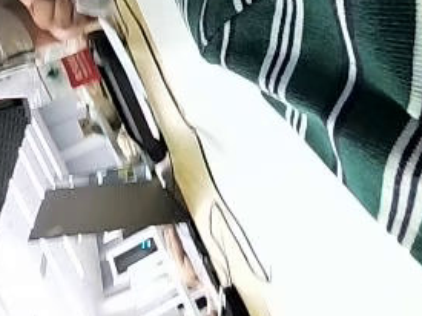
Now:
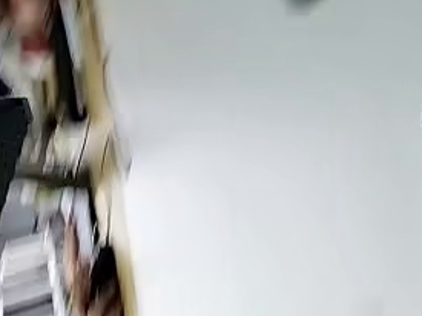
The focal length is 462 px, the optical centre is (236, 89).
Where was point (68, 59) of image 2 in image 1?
[124, 91]
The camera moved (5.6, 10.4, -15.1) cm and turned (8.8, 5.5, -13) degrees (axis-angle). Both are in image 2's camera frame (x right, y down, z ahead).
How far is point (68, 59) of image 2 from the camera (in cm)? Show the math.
Match in image 1: (124, 91)
Lens distortion: small
Corrected for the turn = (124, 91) rotated by (-8.8, -5.5, 13) degrees = (69, 132)
Parallax in y = 132 - 59 = 73 px
Pixels from centre = 132 - 89 = 43 px
Depth = (focal length * move down - pixels from centre * move ahead) / parallax = (462 * 10.4 - 43 * (-15.1)) / 73 = (4804.8 - (-649.3)) / 73 = 5454.1 / 73 = 74.7 cm
